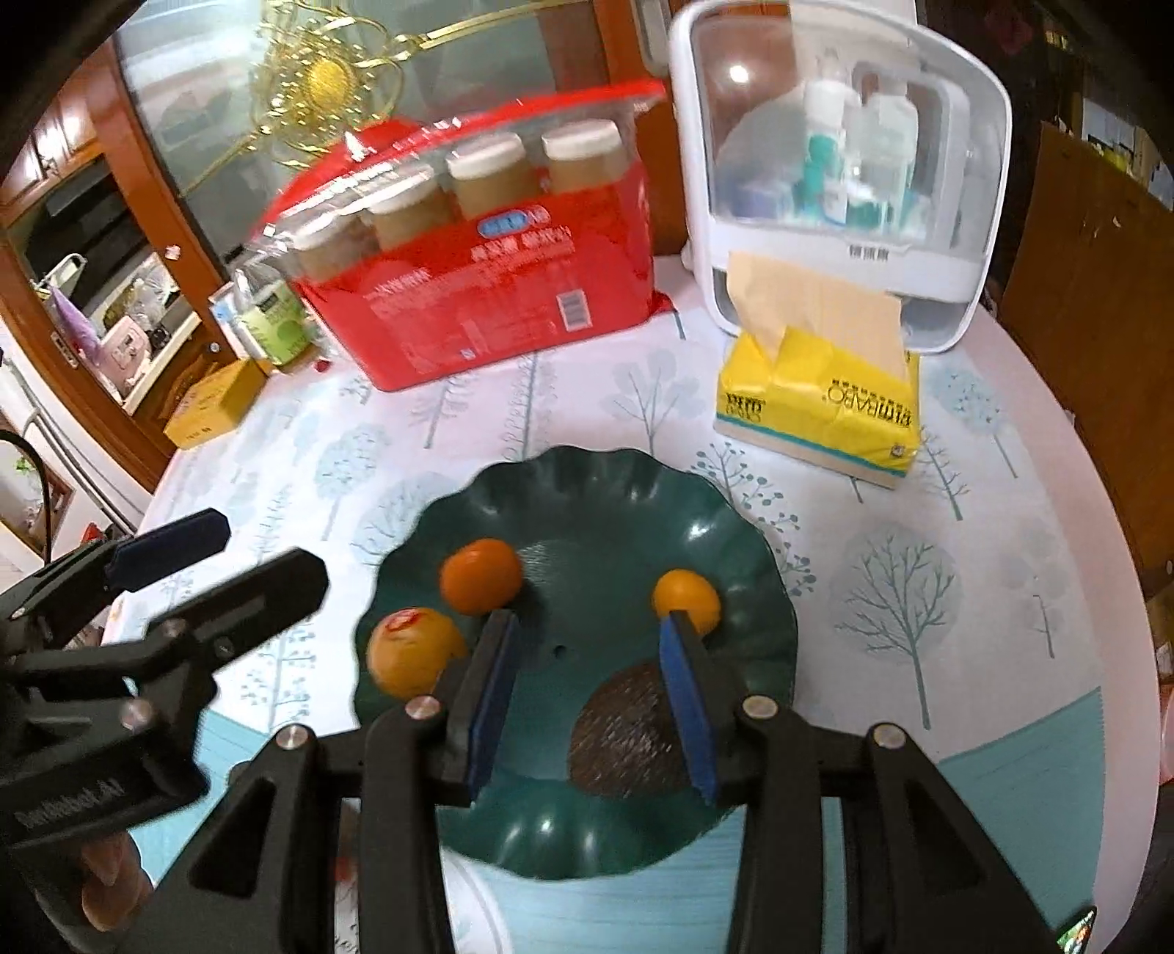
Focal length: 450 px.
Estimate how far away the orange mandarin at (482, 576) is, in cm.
24.3
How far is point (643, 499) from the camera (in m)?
0.261
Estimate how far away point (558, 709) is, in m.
0.213
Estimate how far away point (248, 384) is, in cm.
47.1
